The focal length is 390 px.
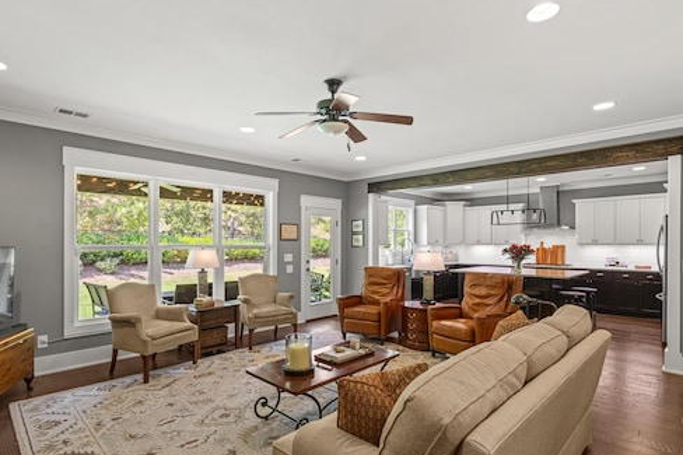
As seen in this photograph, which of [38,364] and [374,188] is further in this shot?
[374,188]

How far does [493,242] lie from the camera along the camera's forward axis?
30.8ft

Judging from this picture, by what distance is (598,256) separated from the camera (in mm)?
8172

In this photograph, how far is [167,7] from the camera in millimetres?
2221

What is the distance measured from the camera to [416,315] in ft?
16.1

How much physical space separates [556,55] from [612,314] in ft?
20.8

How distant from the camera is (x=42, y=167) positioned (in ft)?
13.2

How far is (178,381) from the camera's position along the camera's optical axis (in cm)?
367

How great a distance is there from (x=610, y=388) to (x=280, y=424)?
120 inches

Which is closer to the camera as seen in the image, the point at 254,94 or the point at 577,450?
the point at 577,450

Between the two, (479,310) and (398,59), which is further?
(479,310)

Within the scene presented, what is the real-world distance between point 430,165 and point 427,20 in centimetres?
391

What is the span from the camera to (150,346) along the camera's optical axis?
363cm

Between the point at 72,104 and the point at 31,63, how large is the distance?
2.78ft

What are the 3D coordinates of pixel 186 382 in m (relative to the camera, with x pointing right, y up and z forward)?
(-1.46, -1.48, 3.63)

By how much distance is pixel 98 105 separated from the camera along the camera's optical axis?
3738mm

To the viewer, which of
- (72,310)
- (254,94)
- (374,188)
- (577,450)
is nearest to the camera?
(577,450)

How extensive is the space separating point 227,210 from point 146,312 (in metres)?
1.94

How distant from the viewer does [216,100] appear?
3.62 m

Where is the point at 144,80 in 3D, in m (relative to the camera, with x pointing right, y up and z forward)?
(-1.57, 1.17, 3.19)

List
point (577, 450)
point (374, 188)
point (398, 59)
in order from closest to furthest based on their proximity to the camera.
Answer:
point (577, 450) → point (398, 59) → point (374, 188)

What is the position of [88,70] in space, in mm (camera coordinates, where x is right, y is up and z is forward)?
(-1903, 1172, 3004)

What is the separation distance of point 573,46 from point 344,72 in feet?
5.03
